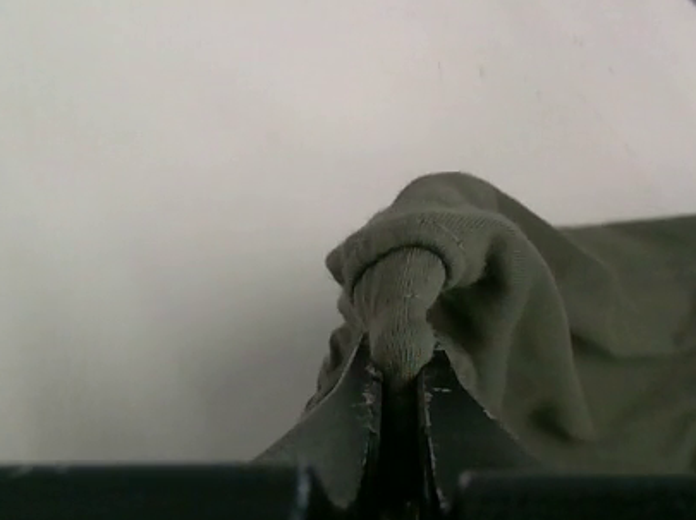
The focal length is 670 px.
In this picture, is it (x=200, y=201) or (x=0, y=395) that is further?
(x=200, y=201)

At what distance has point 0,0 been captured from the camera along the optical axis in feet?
1.340

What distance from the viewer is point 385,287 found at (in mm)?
133

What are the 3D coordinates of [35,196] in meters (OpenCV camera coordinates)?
(-0.160, -0.032, 0.356)

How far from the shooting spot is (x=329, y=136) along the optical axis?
0.427 meters

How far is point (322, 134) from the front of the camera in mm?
426

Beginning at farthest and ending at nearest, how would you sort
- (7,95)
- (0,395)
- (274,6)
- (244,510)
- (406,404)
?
(274,6) > (7,95) > (0,395) > (406,404) > (244,510)

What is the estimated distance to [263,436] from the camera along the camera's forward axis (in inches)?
12.85

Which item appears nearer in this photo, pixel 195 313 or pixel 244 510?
pixel 244 510

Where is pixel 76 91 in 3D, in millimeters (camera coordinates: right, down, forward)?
(-153, -95, 392)

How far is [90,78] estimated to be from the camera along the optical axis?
399mm

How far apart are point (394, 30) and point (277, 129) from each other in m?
0.139

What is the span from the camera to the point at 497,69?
0.504 meters

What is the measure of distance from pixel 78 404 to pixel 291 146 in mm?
191

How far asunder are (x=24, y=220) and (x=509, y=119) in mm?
320

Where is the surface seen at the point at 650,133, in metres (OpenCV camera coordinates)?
(0.243, -0.103, 0.519)

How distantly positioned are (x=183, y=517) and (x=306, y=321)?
32.9 cm

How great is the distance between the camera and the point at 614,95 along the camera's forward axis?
53.0cm

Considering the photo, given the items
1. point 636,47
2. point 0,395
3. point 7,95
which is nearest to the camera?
point 0,395

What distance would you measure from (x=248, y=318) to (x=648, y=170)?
0.331 meters

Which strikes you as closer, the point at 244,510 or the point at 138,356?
the point at 244,510

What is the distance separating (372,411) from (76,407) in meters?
0.250

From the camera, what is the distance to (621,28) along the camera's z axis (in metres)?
0.579
